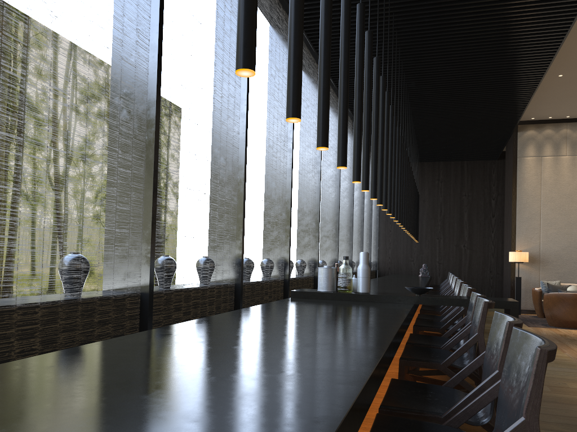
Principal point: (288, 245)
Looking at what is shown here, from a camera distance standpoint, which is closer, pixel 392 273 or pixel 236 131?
pixel 236 131

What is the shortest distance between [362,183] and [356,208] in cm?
731

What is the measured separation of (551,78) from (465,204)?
588 cm

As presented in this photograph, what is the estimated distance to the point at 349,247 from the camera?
10.3m

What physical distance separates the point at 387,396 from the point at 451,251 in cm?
1270

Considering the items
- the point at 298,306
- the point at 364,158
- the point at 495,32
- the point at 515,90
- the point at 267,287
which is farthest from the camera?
the point at 515,90

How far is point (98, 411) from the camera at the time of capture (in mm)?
1031

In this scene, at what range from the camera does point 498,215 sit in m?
13.7

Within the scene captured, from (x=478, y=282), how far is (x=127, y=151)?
12.4 metres

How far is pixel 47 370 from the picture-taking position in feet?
4.52

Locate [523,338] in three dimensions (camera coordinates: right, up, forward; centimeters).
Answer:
(74, -30, 157)

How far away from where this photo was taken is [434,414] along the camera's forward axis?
184 cm

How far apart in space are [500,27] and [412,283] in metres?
3.73

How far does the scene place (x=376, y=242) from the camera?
1459 centimetres

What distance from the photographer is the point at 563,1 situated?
17.9 feet

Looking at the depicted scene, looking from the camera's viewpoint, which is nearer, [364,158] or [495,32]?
[364,158]

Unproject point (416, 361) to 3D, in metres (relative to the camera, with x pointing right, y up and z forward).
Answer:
(0.72, -0.66, 2.82)

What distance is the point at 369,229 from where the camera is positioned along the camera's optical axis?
1317cm

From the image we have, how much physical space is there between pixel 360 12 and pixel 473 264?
11547 mm

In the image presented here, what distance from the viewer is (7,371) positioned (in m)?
1.35

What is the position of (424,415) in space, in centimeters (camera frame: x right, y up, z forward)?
(50, -63, 184)

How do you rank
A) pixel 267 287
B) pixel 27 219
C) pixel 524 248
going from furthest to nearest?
pixel 524 248 > pixel 267 287 > pixel 27 219

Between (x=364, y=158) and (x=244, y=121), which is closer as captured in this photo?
(x=364, y=158)
